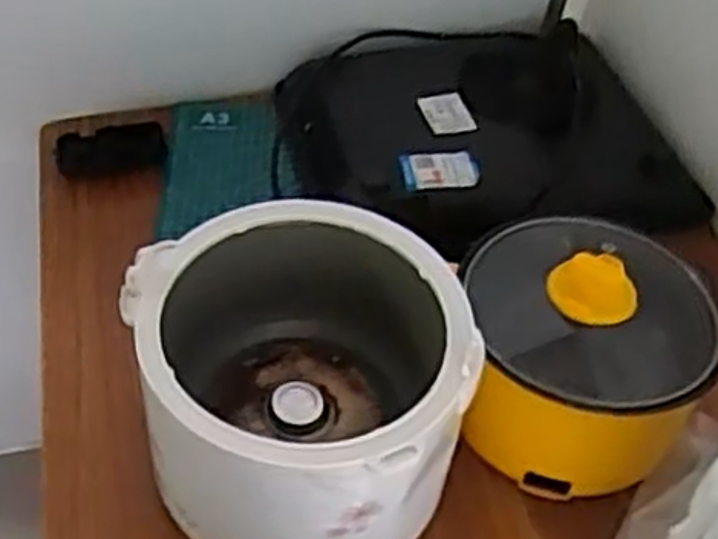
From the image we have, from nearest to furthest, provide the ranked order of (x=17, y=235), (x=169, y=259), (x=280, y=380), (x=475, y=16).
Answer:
(x=169, y=259)
(x=280, y=380)
(x=475, y=16)
(x=17, y=235)

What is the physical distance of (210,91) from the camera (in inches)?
44.02

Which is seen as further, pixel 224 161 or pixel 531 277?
pixel 224 161

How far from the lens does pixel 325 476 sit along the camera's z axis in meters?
0.552

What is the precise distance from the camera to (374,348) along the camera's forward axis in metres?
0.733

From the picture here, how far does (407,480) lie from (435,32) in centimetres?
59.7

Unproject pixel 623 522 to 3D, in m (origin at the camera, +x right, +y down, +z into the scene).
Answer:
(0.171, 0.168, 0.716)

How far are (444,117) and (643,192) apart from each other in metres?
0.180

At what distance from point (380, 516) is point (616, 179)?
43.3 centimetres

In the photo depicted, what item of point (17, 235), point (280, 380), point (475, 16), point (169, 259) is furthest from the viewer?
point (17, 235)

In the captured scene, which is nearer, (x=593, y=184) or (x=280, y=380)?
(x=280, y=380)

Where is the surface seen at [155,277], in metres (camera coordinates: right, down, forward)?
(-0.133, 0.005, 0.623)

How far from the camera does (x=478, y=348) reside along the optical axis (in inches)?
23.60

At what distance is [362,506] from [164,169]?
487mm

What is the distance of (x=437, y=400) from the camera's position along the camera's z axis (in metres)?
0.571

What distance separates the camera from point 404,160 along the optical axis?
871 millimetres

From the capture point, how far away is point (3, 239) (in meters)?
1.274

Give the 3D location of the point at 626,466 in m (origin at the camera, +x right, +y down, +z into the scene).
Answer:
(0.172, 0.129, 0.709)

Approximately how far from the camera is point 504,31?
42.24 inches

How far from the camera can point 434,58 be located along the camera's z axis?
3.288ft

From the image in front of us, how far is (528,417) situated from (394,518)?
4.76 inches

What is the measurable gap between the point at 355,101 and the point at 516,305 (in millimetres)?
312
